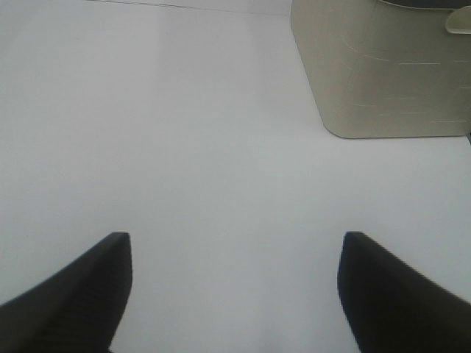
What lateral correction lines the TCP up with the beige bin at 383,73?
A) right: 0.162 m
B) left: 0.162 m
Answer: A
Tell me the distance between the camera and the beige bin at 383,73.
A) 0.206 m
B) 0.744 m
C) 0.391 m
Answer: C
